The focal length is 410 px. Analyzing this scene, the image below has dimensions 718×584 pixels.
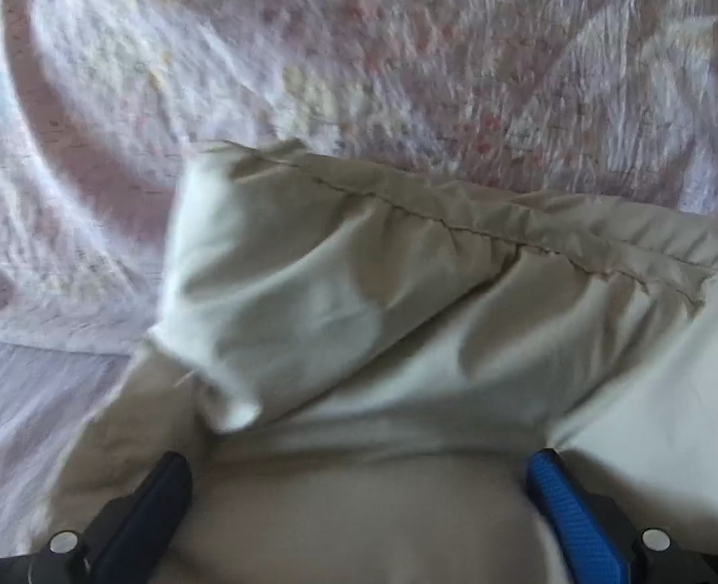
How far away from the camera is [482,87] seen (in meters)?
0.121

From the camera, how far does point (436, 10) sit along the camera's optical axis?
115 millimetres

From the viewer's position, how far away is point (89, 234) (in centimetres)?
17.9

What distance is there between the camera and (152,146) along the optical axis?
154mm

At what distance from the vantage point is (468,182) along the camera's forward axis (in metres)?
0.134

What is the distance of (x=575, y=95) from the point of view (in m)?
0.121

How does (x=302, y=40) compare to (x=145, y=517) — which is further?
(x=302, y=40)

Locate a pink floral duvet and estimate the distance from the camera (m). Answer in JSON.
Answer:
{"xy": [396, 58], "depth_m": 0.119}

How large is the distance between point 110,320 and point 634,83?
0.275 metres

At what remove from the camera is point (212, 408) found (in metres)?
0.104

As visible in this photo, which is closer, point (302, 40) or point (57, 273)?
point (302, 40)

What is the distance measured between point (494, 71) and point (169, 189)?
139 millimetres

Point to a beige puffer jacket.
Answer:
[428,335]

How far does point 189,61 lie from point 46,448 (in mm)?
192

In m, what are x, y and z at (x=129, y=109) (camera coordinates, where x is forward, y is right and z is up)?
(0.146, -0.099, 0.084)

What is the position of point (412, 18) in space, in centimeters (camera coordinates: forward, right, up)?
(11.5, 1.8, 9.4)

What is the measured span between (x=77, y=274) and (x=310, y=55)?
0.179 m

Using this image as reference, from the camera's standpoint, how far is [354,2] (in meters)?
0.115
